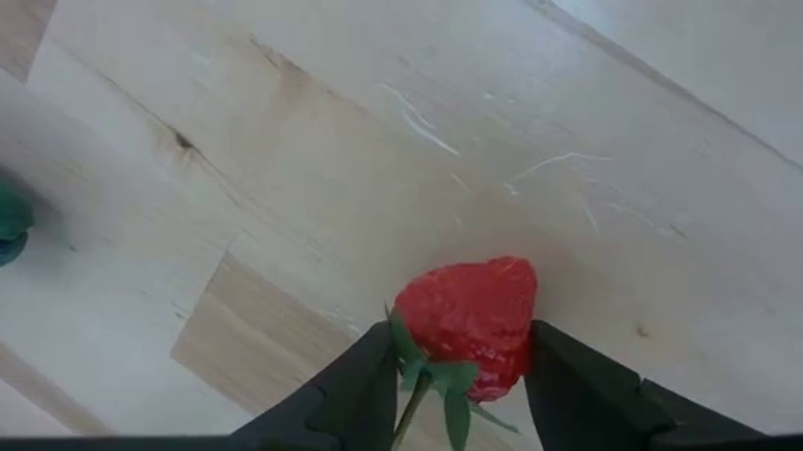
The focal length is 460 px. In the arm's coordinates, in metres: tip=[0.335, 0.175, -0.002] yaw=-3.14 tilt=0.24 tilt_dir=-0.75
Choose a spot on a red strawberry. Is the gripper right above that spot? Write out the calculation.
Red strawberry: at (466, 303)
Spot straight below the gripper: (461, 337)
Error right in the picture ≈ 0.002 m
Error up in the picture ≈ 0.011 m
Picture right, in the arm's axes = (cos(yaw), sin(yaw)) = (cos(-3.14), sin(-3.14)) = (-1.000, -0.002)
Picture up, in the arm's axes = (-sin(yaw), cos(yaw)) = (0.002, -1.000)
Move = error right × picture right + error up × picture up = 0.002 × (-1.000, -0.002) + 0.011 × (0.002, -1.000) = (-0.002, -0.011) m
New position = tip + move = (0.335, 0.175) + (-0.002, -0.011) = (0.333, 0.164) m
Distance to move = √((-0.002)² + (-0.011)²) = 0.011 m
Lined up (within 0.02 m)? 0.011 < 0.02, so yes
